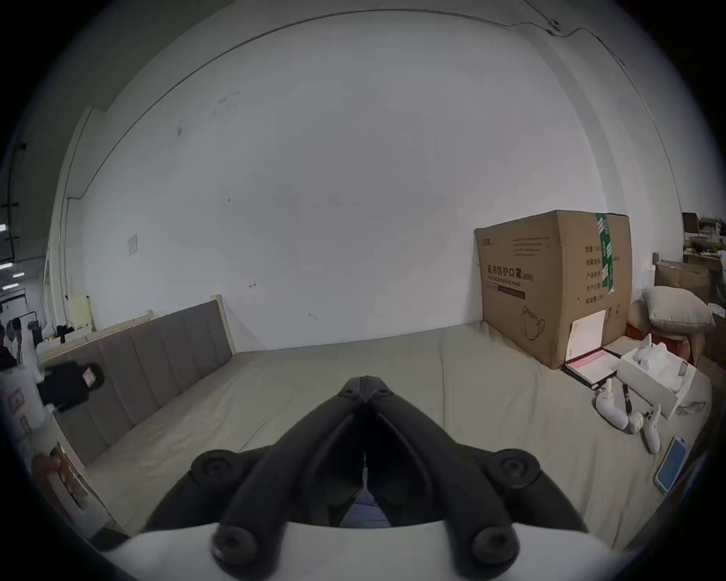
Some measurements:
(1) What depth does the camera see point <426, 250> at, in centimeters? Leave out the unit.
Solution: 105.4
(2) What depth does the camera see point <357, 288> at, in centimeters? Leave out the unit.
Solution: 110.7
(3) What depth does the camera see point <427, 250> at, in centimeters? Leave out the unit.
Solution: 105.4
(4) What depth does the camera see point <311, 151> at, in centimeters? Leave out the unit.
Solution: 100.4
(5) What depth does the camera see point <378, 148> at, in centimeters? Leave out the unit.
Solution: 97.7
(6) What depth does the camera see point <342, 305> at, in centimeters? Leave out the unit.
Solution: 112.5
